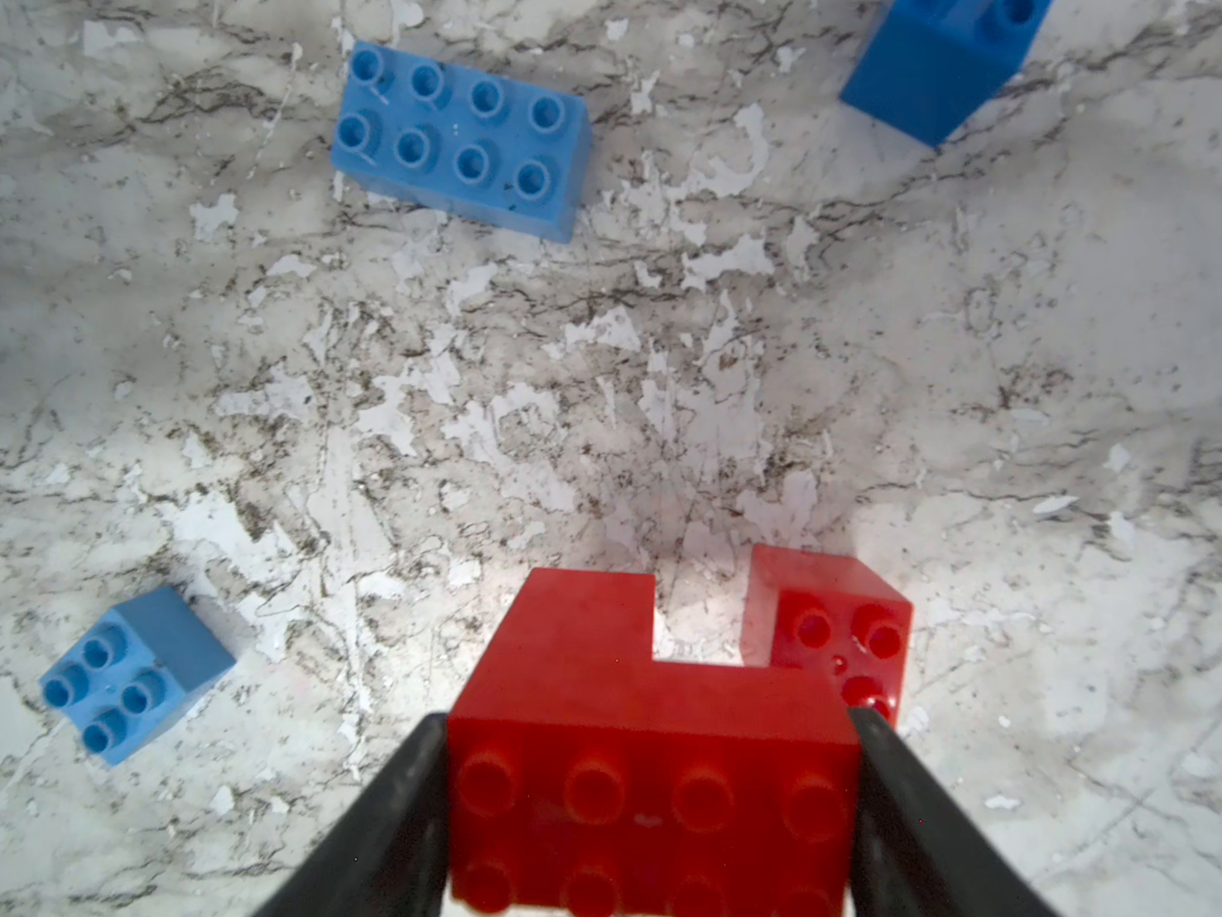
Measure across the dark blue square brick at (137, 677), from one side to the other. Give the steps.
True span ≈ 3.3 cm
Opposite edges: (93, 627), (175, 720)
Apparent span = √((175 - 93)² + (720 - 627)²) = 124 px
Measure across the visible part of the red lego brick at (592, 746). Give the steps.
True span ≈ 5.4 cm
Opposite edges: (448, 736), (858, 766)
Apparent span = √((858 - 448)² + (766 - 736)²) = 411 px
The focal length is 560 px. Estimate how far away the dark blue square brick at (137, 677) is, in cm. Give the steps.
Distance = focal length · true span / apparent span = 560 · 3.3 / 124 = 14.9 cm
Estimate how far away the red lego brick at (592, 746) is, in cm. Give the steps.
Distance = focal length · true span / apparent span = 560 · 5.4 / 411 = 7.4 cm
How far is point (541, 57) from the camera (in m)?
0.16
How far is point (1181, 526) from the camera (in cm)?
16.3
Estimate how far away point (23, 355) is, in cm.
17.4
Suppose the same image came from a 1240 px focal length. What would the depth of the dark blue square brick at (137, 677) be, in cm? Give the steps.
Distance = focal length · true span / apparent span = 1240 · 3.3 / 124 = 33.0 cm
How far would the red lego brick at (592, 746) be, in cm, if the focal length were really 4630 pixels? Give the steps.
Distance = focal length · true span / apparent span = 4630 · 5.4 / 411 = 60.8 cm
